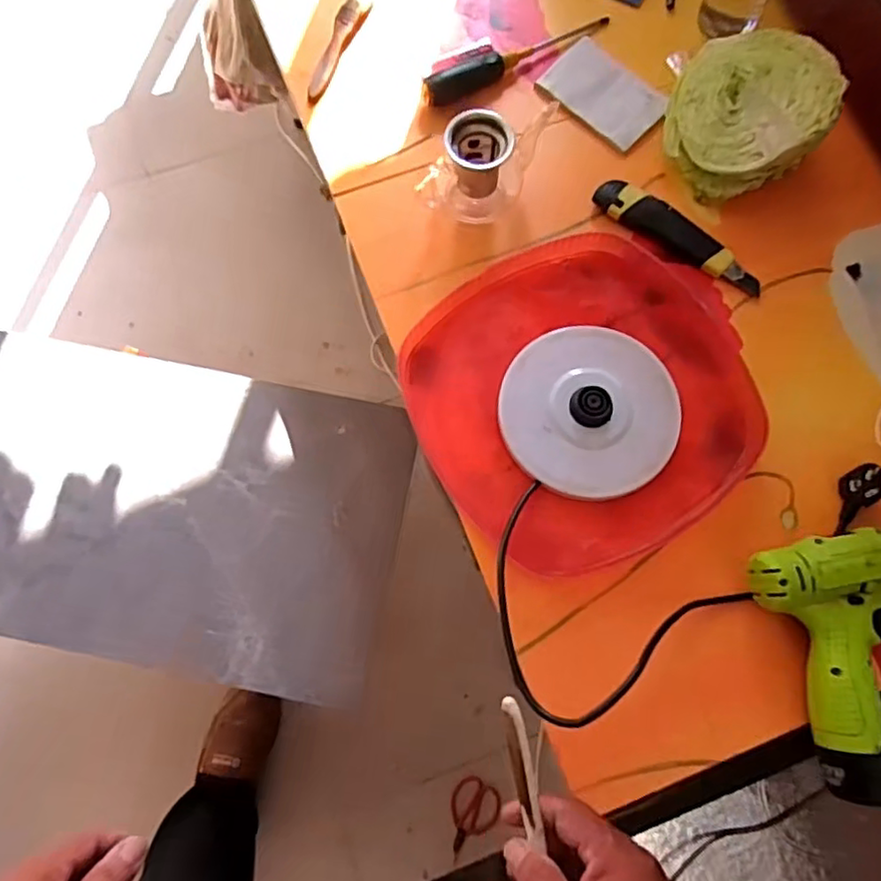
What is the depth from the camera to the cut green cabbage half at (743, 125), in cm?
61.7
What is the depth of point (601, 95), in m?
0.659
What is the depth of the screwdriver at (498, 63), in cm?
66.7
